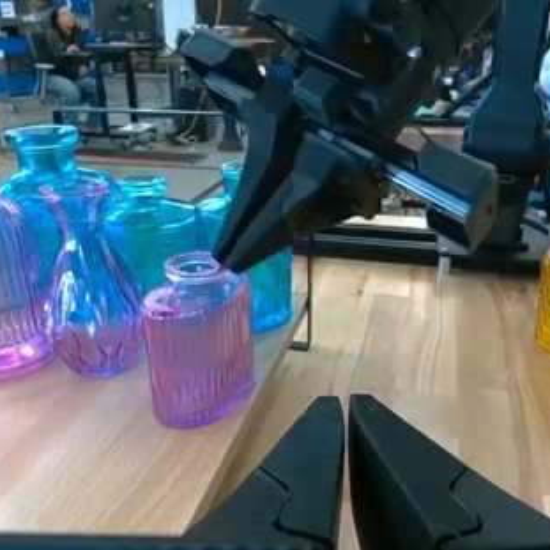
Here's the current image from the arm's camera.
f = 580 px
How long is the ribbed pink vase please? About 9.3 centimetres, I think.
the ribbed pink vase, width About 5.6 centimetres.
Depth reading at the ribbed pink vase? Maybe 29.8 centimetres.
